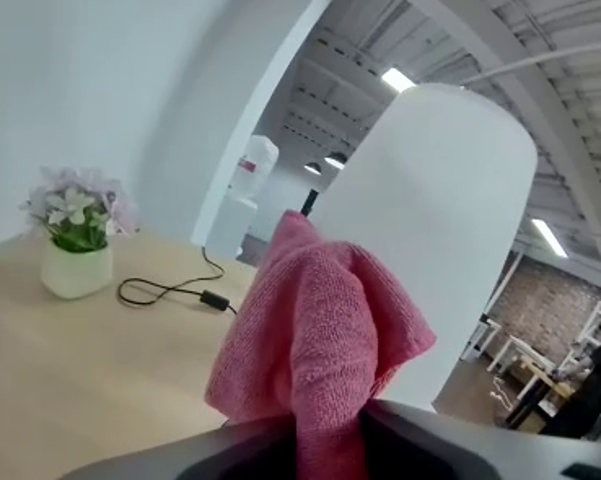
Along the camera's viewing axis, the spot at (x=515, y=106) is 195.6 cm out.
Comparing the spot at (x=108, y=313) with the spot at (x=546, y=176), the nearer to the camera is the spot at (x=108, y=313).
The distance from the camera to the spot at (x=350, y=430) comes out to 7.5 cm.
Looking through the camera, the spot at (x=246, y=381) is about 10.3 cm away.
